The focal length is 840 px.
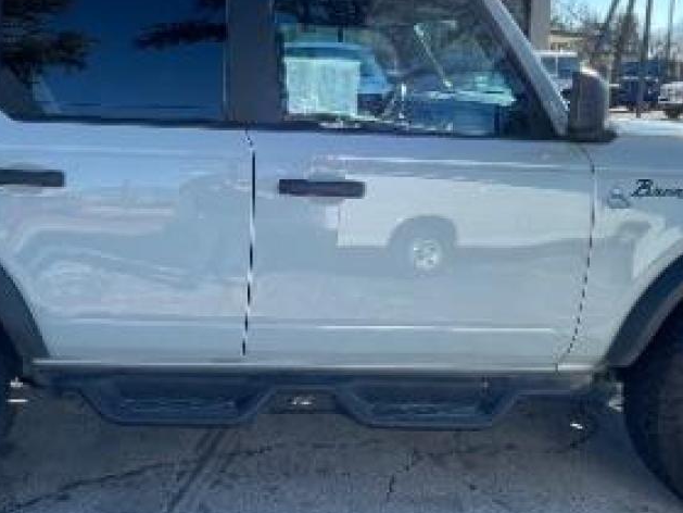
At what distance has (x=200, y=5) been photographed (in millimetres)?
2840

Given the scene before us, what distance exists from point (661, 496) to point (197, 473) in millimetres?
1869

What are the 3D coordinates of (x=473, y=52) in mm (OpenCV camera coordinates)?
(463, -730, 3040)

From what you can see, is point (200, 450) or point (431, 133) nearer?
point (431, 133)

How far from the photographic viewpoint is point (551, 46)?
87.6ft

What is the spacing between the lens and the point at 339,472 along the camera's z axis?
3.58 m

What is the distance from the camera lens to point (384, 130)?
2.91 meters

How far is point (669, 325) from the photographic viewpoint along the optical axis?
10.7 feet

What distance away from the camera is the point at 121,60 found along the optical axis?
2.79m

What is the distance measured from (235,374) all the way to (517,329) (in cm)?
102

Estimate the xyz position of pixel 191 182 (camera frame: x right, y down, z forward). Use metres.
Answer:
(-0.50, -0.25, 2.77)

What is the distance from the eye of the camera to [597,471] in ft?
12.3

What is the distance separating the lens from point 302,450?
12.3 feet

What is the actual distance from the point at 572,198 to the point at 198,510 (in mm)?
1783

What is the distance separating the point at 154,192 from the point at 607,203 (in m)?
1.56

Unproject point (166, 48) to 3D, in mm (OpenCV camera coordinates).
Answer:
(-603, -715, 2820)

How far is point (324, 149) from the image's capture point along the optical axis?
9.32ft

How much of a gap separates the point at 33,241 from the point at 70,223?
0.47 feet

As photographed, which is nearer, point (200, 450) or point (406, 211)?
point (406, 211)

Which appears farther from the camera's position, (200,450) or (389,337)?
(200,450)

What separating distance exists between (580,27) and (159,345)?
62274mm
